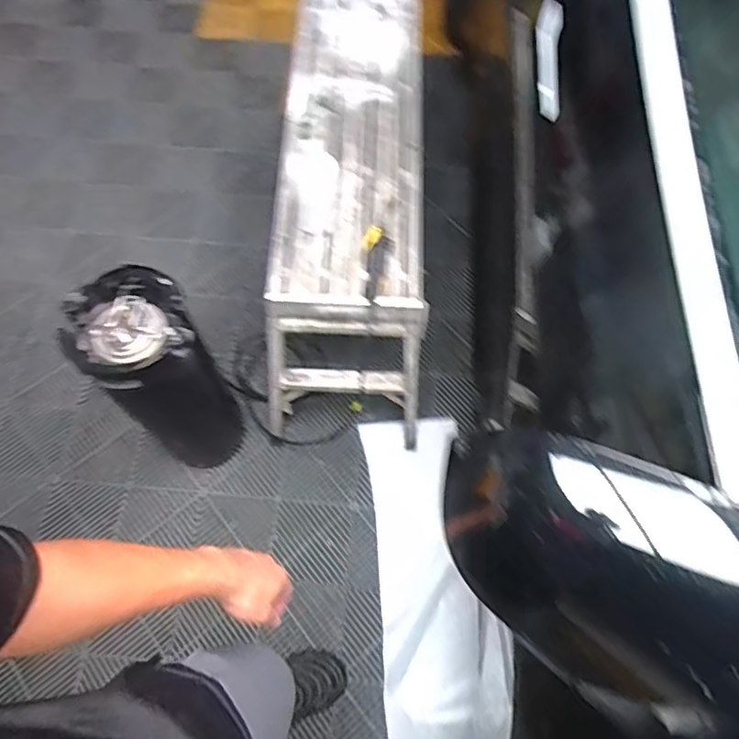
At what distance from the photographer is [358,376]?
1315 mm

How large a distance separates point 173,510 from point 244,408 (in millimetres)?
314

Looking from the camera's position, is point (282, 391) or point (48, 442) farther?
point (48, 442)

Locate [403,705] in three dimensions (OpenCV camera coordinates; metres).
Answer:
(0.079, 0.772, 1.303)

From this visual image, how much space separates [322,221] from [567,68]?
1.838ft

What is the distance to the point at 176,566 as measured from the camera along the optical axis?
1.683ft

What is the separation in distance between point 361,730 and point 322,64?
156.1cm

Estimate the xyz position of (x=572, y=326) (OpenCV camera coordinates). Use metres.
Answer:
(0.305, -0.064, 0.851)

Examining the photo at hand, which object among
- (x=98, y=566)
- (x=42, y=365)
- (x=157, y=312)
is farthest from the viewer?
(x=42, y=365)

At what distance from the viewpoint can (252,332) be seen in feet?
5.23

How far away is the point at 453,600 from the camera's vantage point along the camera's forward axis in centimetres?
135.6

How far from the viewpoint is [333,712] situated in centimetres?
126.6

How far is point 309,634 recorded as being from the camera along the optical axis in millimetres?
1332

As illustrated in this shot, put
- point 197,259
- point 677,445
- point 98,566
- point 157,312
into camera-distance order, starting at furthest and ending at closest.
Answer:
1. point 197,259
2. point 157,312
3. point 677,445
4. point 98,566

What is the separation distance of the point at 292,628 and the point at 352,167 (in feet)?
3.51

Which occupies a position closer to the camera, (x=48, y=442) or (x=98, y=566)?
(x=98, y=566)

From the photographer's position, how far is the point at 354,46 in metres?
1.40

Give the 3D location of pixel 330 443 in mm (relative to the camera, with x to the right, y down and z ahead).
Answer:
(-102, 193, 1482)

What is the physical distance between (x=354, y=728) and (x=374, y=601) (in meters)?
0.26

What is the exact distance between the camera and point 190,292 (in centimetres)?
170.9

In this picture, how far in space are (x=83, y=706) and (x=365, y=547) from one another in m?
1.05

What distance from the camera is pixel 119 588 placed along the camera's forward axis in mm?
452

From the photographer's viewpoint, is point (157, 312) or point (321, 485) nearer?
point (157, 312)
